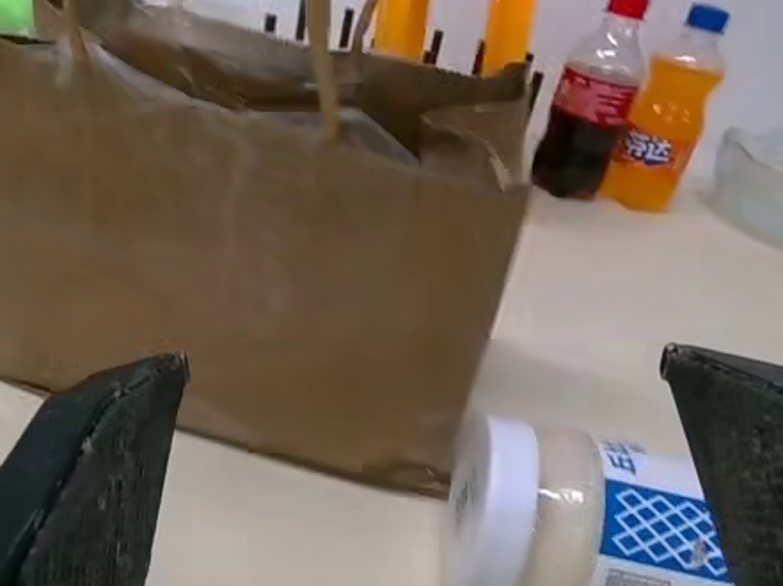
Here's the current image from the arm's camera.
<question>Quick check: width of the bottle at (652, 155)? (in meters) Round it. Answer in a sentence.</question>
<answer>The estimated width of the bottle at (652, 155) is 0.05m.</answer>
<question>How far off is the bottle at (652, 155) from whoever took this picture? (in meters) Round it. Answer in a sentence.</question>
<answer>The bottle at (652, 155) appears at a camera distance of 0.55m.</answer>
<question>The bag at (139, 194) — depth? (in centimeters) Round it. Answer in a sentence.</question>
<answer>The depth of the bag at (139, 194) is 23cm.</answer>
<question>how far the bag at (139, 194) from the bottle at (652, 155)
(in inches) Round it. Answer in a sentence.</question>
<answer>The direct distance between the bag at (139, 194) and the bottle at (652, 155) works out to 18in.</answer>
